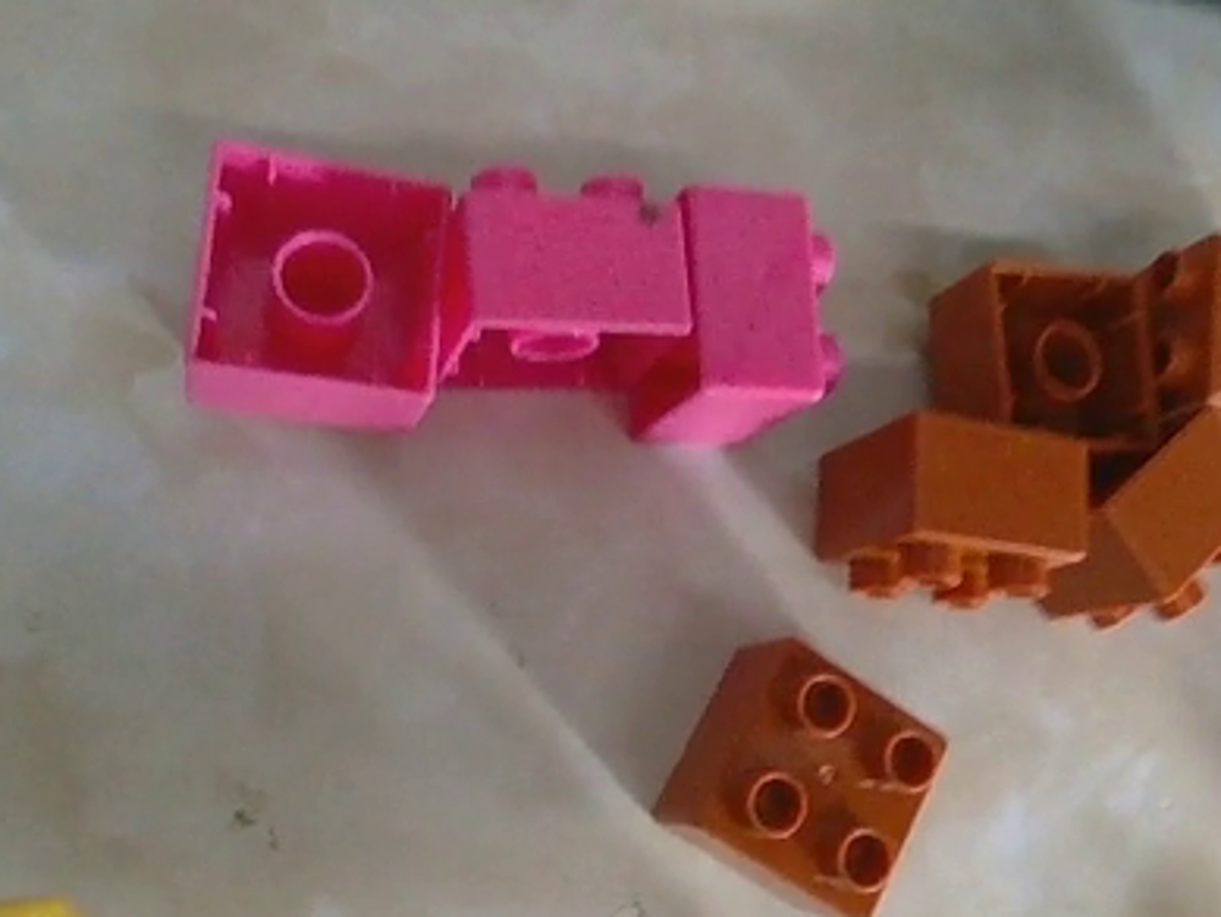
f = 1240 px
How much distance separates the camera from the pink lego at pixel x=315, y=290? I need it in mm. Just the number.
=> 167
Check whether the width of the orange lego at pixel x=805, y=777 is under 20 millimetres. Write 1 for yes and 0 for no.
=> 0
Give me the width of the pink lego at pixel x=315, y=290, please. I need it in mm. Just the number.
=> 31
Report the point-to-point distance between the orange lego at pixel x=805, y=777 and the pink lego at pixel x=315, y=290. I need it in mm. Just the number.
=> 97
